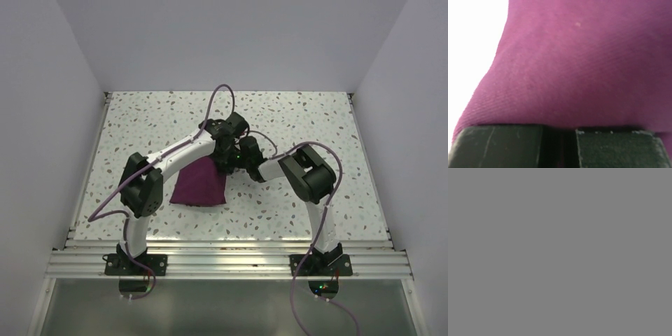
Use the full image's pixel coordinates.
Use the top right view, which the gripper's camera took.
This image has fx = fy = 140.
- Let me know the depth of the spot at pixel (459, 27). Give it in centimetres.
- 45.6cm.
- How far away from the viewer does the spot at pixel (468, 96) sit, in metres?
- 0.557m.
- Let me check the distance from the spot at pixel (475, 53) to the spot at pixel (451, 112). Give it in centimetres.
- 26.7cm.
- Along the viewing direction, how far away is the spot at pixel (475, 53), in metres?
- 0.505m.
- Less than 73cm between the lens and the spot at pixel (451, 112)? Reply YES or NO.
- YES.
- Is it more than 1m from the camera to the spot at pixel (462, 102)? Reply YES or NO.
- NO.
